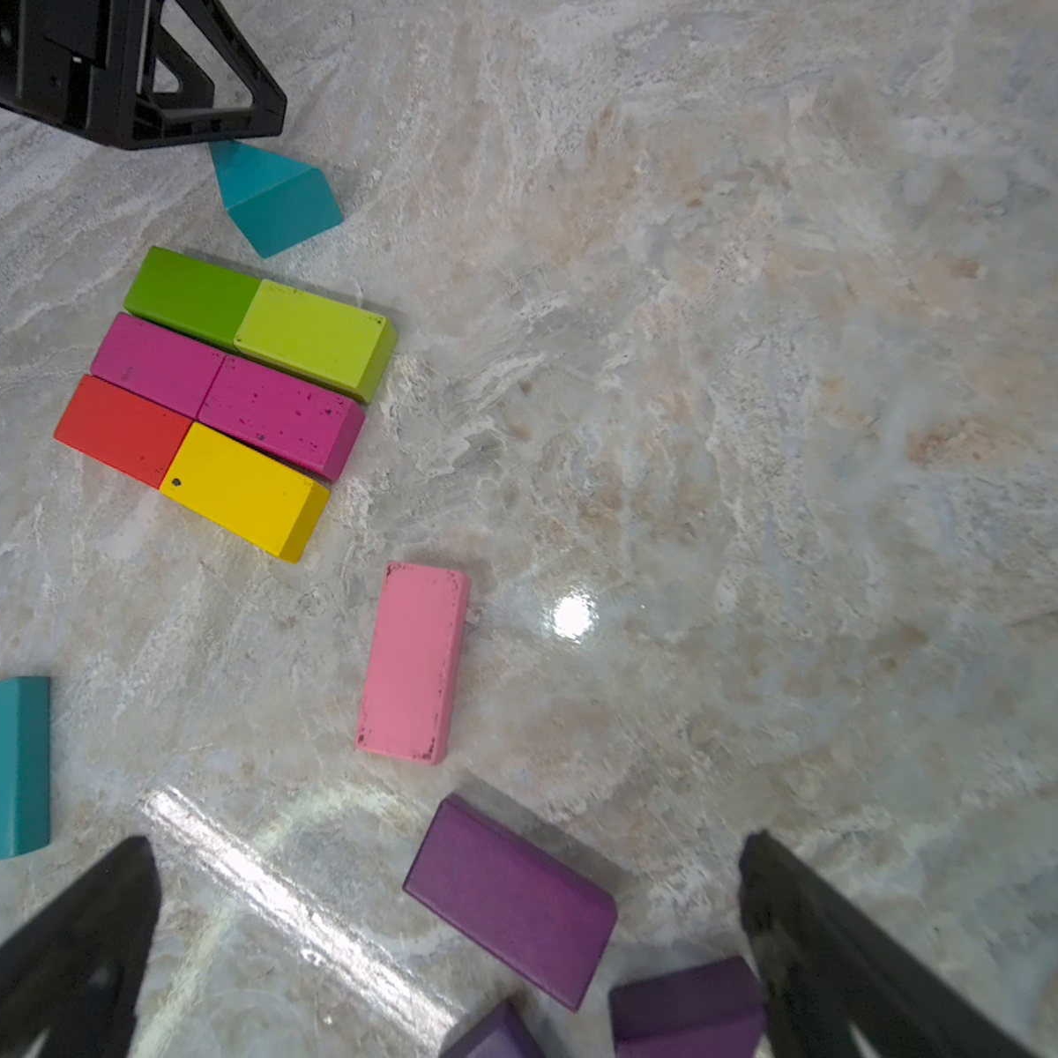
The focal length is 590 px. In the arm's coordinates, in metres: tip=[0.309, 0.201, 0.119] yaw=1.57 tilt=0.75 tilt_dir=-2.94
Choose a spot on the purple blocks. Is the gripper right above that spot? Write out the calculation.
Purple blocks: at (508, 897)
Spot straight below the gripper: (520, 783)
Error right in the picture ~ -0.003 m
Error up in the picture ~ -0.029 m
Picture right, in the arm's axes = (cos(yaw), sin(yaw)) = (cos(1.57), sin(1.57)) = (0.001, 1.000)
Picture up, in the arm's axes = (-sin(yaw), cos(yaw)) = (-1.000, 0.001)
Move = error right * picture right + error up * picture up = -0.003 * (0.001, 1.000) + (-0.029) * (-1.000, 0.001) = (0.029, -0.003) m
Target = tip + move = (0.309, 0.201) + (0.029, -0.003) = (0.338, 0.198) m
Distance to move = sqrt(0.029**2 + (-0.003)**2) = 0.029 m
Lined up (within 0.02 m)? 0.029 >= 0.02, so no
